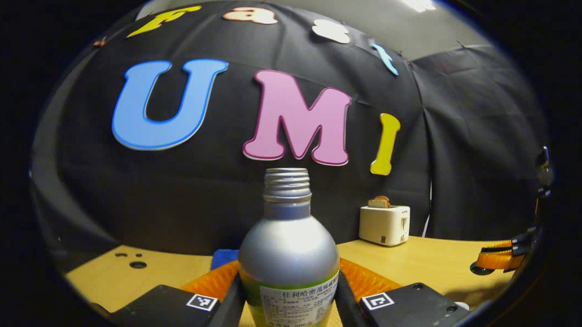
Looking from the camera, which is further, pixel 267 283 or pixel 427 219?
pixel 427 219

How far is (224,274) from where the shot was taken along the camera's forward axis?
0.092 meters

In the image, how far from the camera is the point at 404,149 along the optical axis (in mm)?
578

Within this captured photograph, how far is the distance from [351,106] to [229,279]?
588 millimetres

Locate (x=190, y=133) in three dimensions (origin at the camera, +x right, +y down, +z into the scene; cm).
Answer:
(-22.6, -8.2, 34.3)

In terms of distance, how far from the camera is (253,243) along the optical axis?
0.083 meters

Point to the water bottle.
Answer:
(289, 267)

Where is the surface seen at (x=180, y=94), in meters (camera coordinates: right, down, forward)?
(-0.273, -0.206, 0.343)

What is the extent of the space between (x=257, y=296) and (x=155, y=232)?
1.254 feet

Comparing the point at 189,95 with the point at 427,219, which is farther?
the point at 427,219

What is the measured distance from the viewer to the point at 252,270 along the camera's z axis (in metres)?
0.077

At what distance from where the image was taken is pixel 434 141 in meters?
0.556

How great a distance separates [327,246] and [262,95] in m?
0.428

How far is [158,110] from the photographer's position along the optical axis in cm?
31.8

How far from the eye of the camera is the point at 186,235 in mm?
319

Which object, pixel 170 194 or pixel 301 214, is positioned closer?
pixel 301 214

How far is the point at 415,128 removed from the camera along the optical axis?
1.949 feet

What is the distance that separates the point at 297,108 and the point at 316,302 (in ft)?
1.511
